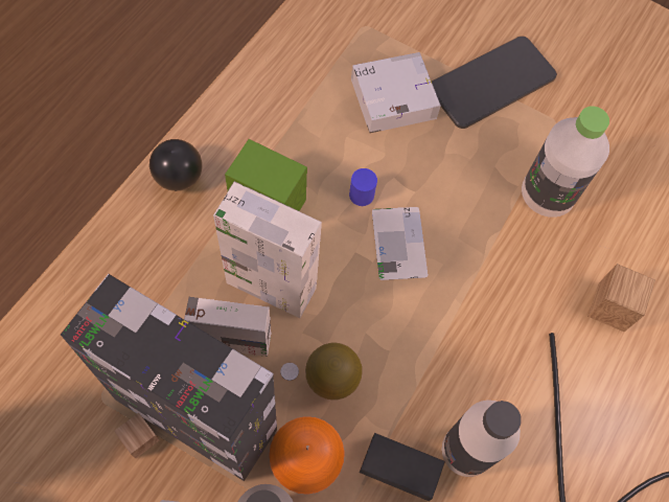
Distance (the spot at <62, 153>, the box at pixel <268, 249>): 110.6 centimetres
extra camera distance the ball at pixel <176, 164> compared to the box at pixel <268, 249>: 13.7 centimetres
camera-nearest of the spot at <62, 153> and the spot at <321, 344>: the spot at <321, 344>
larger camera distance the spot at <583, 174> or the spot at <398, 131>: the spot at <398, 131>
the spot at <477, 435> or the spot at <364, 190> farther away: the spot at <364, 190>
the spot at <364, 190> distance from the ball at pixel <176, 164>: 20.2 centimetres
